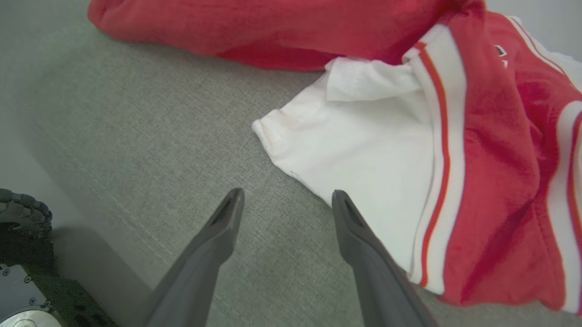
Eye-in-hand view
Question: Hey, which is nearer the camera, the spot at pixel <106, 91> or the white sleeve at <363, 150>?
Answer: It's the white sleeve at <363, 150>.

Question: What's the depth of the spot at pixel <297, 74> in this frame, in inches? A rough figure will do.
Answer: About 6 in from the camera.

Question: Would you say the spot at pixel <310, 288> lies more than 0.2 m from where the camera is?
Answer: Nope.

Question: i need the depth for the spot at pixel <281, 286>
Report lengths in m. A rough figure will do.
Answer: About 0.12 m.

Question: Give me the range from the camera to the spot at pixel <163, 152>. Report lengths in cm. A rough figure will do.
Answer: I'd say 14 cm.

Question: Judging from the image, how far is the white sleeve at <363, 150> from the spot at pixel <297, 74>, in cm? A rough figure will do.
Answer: I'd say 7 cm.

